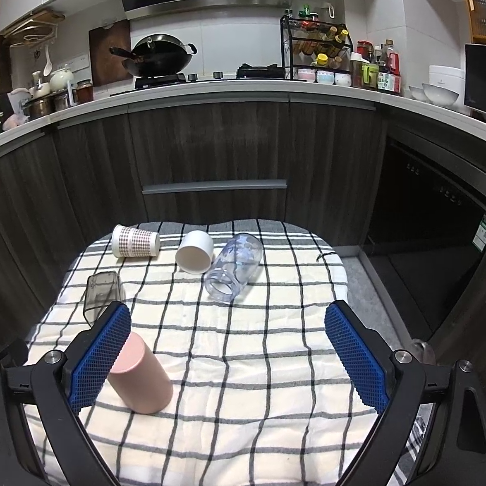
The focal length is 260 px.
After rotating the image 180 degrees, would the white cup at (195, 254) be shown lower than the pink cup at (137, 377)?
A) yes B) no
A
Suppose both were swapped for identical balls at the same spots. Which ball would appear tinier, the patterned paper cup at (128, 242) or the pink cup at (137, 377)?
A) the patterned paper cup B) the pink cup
A
